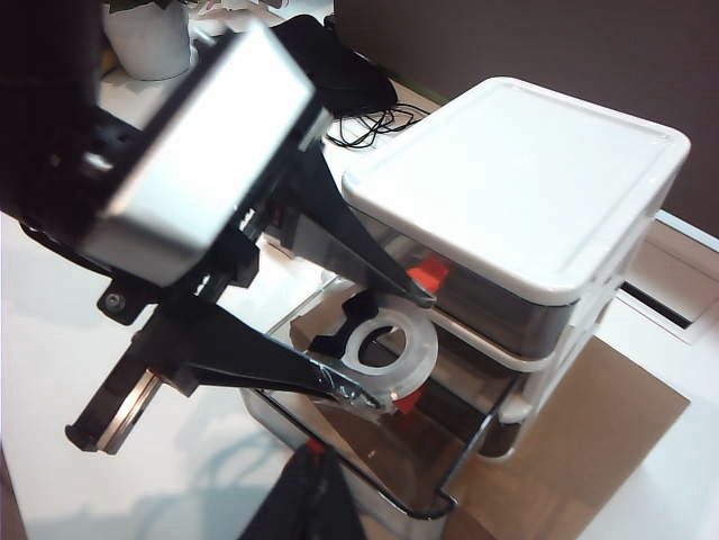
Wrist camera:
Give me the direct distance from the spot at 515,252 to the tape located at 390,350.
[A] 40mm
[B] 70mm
[B] 70mm
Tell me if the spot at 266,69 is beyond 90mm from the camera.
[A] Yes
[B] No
[A] Yes
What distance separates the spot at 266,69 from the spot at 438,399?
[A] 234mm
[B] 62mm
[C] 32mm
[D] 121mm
[A] 234mm
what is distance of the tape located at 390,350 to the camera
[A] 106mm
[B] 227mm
[B] 227mm
